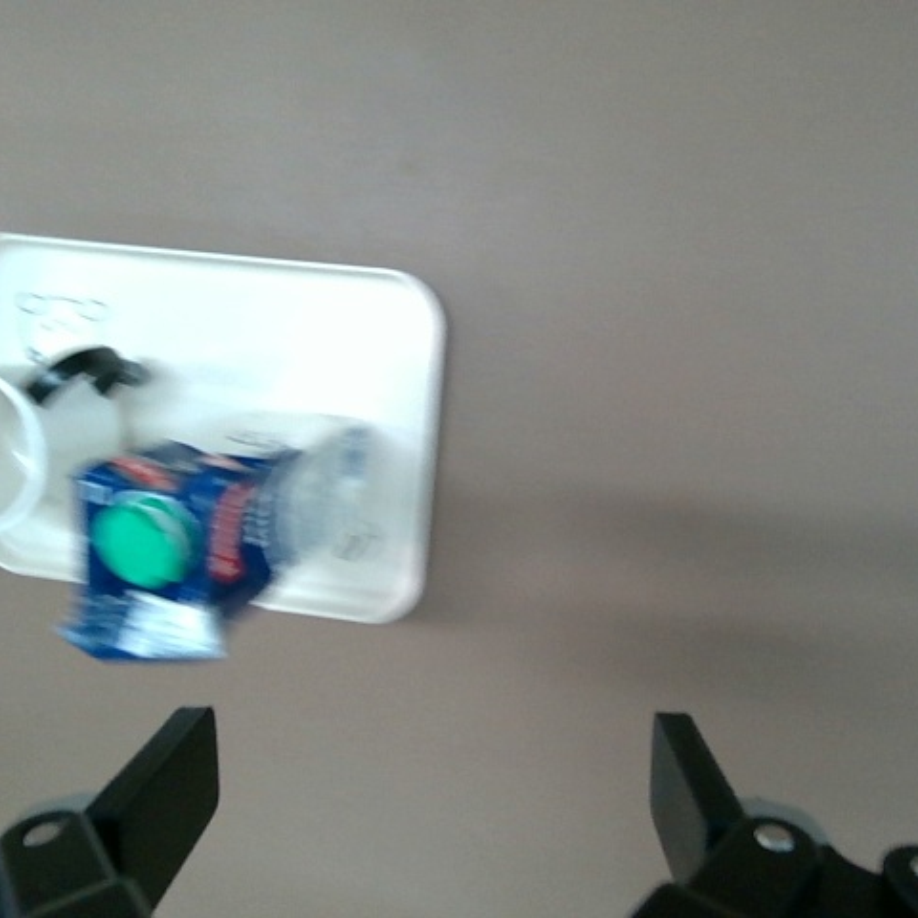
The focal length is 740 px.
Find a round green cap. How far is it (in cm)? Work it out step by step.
Pixel: (138, 536)
Opposite edges: (97, 556), (186, 533)
Span in the image = √((186 - 97)² + (556 - 533)²) = 92 px
True span ≈ 3.5 cm
Depth = focal length · true span / span in the image = 740 · 3.5 / 92 = 28.2 cm
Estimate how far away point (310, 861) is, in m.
0.521
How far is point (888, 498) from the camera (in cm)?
43.5
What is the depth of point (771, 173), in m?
0.411
